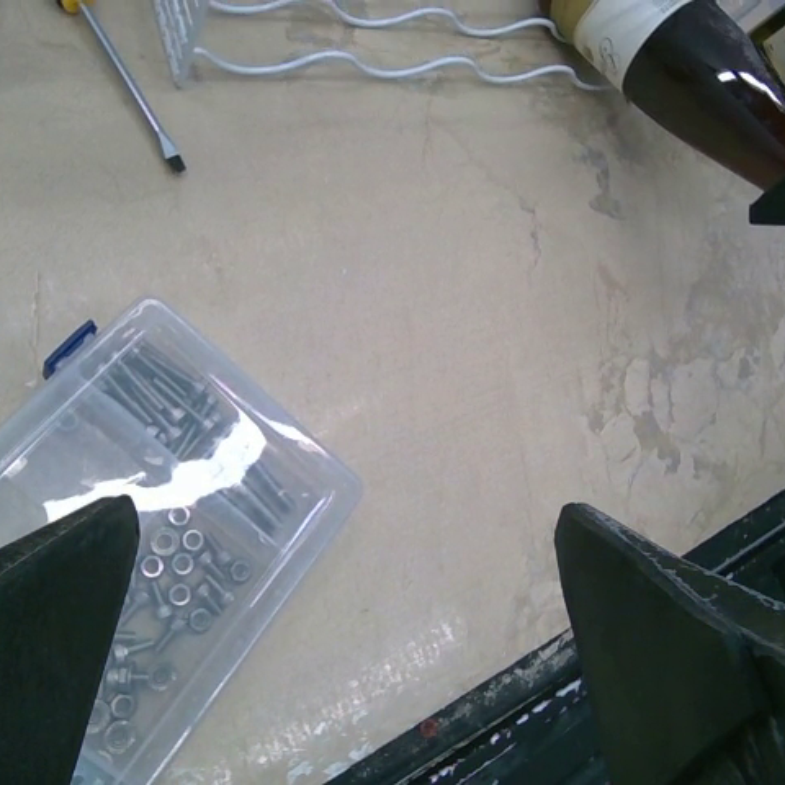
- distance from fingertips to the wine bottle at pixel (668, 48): 439 millimeters
